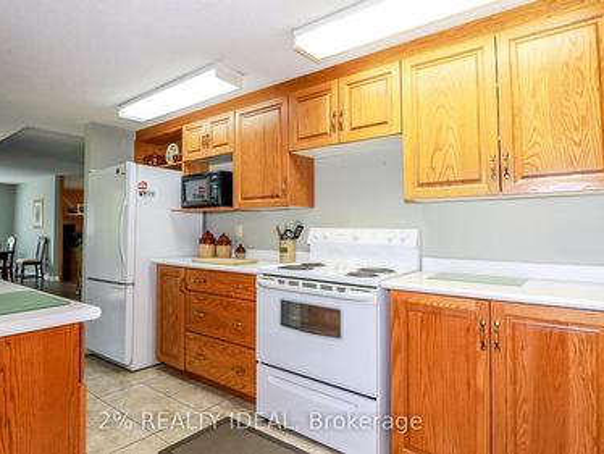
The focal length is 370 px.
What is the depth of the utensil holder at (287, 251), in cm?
279.7
